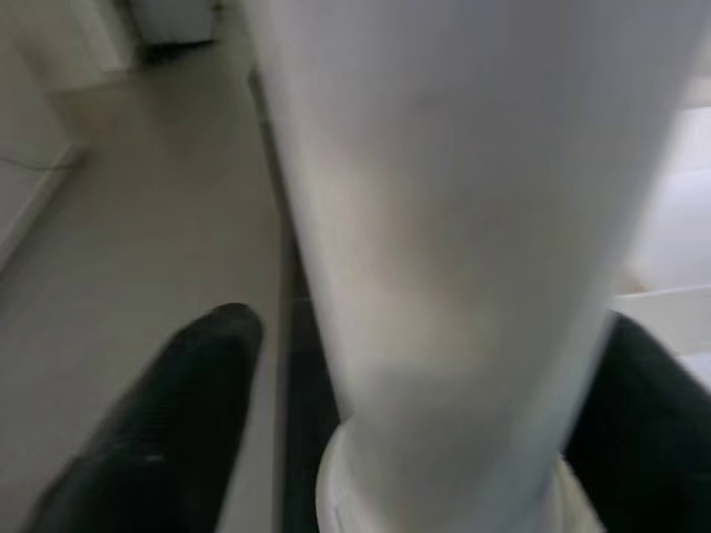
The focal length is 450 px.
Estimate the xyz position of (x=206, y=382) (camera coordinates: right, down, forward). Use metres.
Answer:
(-0.024, 0.019, 0.071)

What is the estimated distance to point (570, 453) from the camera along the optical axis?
0.075 m

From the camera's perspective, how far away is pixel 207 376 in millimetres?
72

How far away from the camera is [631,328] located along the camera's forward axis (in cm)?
7.1

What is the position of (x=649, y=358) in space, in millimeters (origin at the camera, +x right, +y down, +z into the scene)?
(44, 14, 67)

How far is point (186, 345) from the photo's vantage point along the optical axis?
2.95 inches

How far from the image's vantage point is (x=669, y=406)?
63 millimetres

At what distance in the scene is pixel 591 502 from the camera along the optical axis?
73 millimetres

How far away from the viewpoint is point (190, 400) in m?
0.067

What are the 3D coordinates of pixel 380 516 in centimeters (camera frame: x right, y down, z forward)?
(0.4, 4.6, 8.1)

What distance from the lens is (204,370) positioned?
7.2 centimetres

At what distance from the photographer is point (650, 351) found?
0.068 meters
